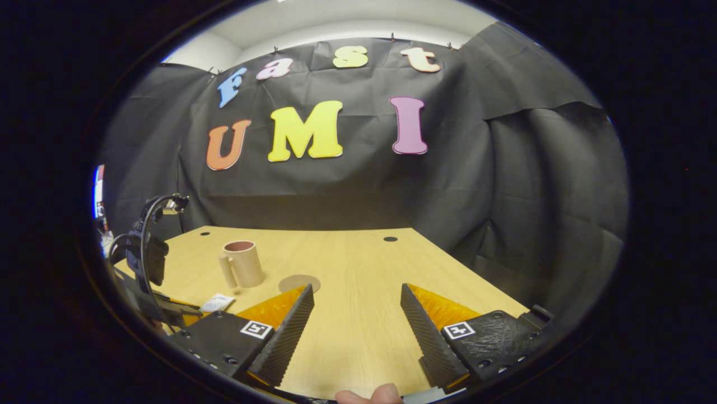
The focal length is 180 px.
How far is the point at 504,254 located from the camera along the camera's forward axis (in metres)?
0.626

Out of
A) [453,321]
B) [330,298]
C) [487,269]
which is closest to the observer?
[453,321]

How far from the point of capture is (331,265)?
0.438 m

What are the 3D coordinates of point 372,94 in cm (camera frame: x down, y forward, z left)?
(-61.4, 71.4, -6.1)

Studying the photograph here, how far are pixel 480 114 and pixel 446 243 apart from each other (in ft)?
2.553

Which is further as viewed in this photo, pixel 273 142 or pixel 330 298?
pixel 273 142

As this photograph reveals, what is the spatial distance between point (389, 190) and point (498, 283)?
78.3 cm

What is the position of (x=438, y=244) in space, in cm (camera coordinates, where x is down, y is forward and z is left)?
(20.6, 77.9, -37.6)

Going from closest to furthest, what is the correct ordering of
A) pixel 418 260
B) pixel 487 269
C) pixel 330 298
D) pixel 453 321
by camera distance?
1. pixel 453 321
2. pixel 330 298
3. pixel 418 260
4. pixel 487 269

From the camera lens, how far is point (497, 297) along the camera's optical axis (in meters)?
0.236

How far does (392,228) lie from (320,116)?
66.8 cm

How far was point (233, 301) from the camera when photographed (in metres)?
0.241

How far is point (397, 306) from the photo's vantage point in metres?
0.270

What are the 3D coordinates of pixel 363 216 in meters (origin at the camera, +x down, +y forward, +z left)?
(0.047, 0.775, -0.018)

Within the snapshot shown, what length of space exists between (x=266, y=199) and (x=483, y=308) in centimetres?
87.6

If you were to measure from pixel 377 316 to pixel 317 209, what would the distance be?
0.593 metres

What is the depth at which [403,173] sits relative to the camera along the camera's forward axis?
2.425 feet

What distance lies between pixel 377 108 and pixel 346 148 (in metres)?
0.267

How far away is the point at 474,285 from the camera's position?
0.985ft

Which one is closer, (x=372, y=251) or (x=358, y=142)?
(x=372, y=251)

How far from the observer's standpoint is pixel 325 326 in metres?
0.221

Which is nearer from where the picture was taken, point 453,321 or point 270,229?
point 453,321

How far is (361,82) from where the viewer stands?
0.719 m
